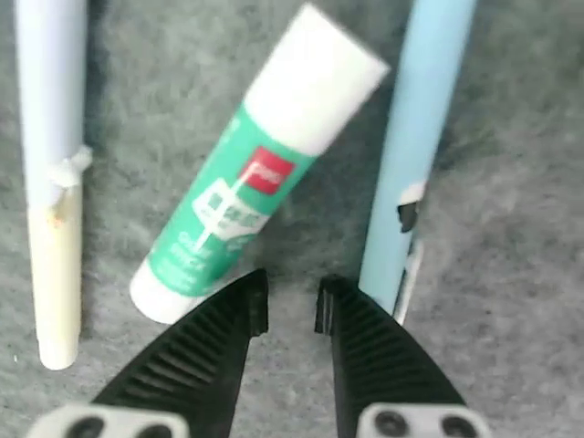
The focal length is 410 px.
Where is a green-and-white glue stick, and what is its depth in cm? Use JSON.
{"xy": [260, 164], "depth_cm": 8.1}
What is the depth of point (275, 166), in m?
0.08
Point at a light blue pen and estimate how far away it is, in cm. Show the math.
Pixel: (415, 155)
Endpoints: (383, 149), (433, 160)
Size in the image = √((433 − 383)² + (160 − 149)²) = 51 px
Real size ≈ 1.1 cm
Depth = focal length × real size ÷ size in the image = 410 × 1.1 ÷ 51 = 8.8 cm
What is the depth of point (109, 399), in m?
0.08
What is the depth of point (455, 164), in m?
0.10
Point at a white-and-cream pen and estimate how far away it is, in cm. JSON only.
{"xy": [50, 182], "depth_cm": 9.5}
